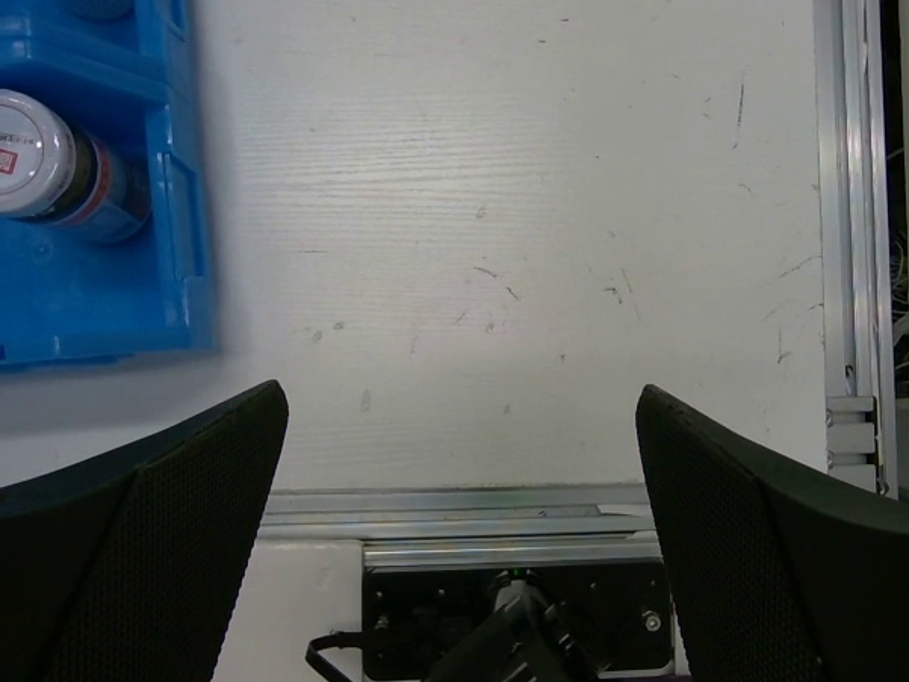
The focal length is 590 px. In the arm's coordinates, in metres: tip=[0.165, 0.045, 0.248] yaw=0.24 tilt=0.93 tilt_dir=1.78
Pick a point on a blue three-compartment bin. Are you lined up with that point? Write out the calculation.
Blue three-compartment bin: at (82, 301)
Going straight down, the gripper lands at: (463, 371)
Offset right in the picture ≈ -0.246 m
Offset up in the picture ≈ 0.044 m
Picture right, in the arm's axes = (cos(yaw), sin(yaw)) = (cos(0.24), sin(0.24)) = (0.971, 0.238)
Picture up, in the arm's axes = (-sin(yaw), cos(yaw)) = (-0.238, 0.971)
Move = offset right × picture right + offset up × picture up = -0.246 × (0.971, 0.238) + 0.044 × (-0.238, 0.971) = (-0.249, -0.016) m
Target = tip + move = (0.165, 0.045) + (-0.249, -0.016) = (-0.084, 0.029) m
Length of the move = √((-0.249)² + (-0.016)²) = 0.250 m
Lined up (within 0.02 m)? 0.250 ≥ 0.02, so no
